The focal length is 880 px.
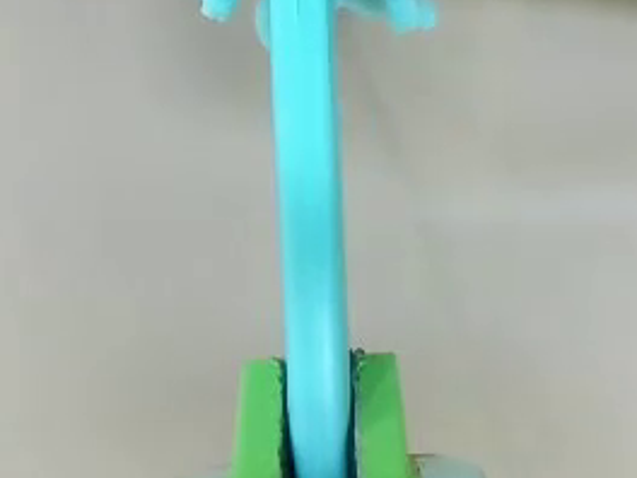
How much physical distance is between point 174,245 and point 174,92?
72 mm

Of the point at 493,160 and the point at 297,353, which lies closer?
the point at 297,353

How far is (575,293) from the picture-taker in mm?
384

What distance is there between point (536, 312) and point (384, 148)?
101 millimetres

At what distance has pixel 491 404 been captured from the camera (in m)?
0.387

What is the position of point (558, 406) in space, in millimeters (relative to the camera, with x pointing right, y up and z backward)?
(109, -77, -383)

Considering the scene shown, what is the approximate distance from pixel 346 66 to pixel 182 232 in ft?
0.356

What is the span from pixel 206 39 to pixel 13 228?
0.133m

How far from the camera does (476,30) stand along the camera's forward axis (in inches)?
15.45

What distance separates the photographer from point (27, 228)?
41.4cm

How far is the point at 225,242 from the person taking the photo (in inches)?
15.87

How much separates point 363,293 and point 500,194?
7.6cm

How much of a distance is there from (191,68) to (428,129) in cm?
11.5

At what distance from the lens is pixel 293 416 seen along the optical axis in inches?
5.01

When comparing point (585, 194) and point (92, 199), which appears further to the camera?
point (92, 199)

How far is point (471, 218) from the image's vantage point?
390mm

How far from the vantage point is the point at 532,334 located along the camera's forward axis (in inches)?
15.18

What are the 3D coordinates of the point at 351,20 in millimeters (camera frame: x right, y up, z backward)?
(16, 101, -399)

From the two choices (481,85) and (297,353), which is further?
(481,85)

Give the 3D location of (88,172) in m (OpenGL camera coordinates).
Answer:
(-0.111, 0.031, -0.412)

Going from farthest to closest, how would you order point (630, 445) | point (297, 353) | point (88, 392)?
point (88, 392) → point (630, 445) → point (297, 353)

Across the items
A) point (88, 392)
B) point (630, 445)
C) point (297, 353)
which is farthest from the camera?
point (88, 392)

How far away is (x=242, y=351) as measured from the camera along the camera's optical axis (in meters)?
0.401
